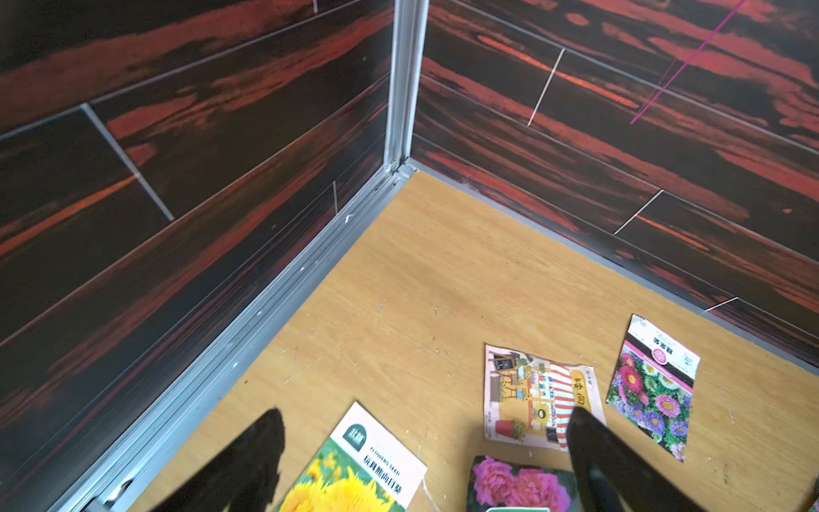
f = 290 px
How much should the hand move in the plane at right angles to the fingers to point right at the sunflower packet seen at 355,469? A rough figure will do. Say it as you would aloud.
Left: seven centimetres and down: twenty-six centimetres
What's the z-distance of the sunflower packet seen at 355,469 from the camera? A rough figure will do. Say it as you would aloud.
Thirty-three centimetres
